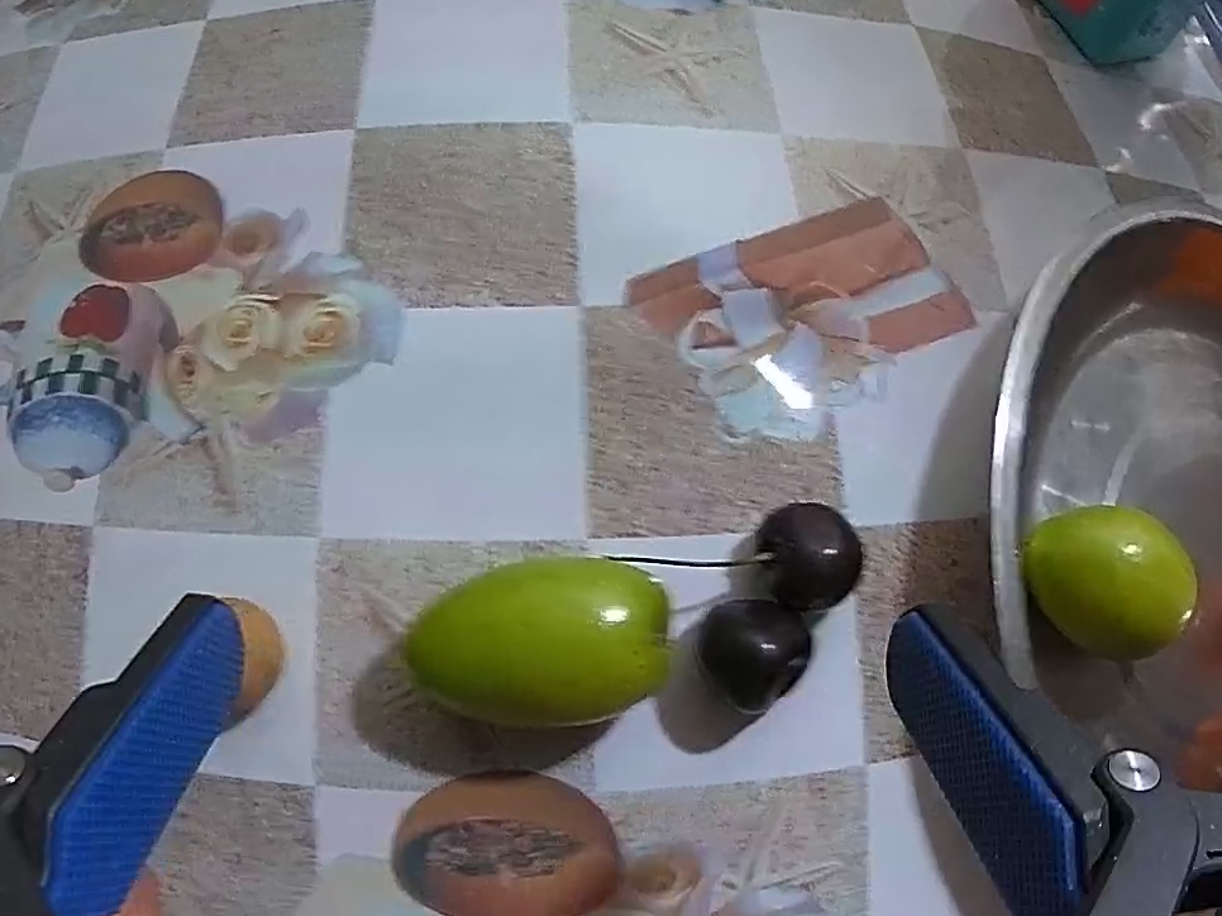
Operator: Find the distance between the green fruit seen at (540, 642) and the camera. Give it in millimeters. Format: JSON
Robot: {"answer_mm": 144}
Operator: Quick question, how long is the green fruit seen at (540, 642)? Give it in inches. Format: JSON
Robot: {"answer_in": 2.1}
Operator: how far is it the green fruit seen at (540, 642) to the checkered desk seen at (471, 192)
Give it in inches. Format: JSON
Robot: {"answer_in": 5.1}
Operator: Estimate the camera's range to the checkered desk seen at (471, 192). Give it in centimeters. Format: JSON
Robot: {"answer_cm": 21.7}
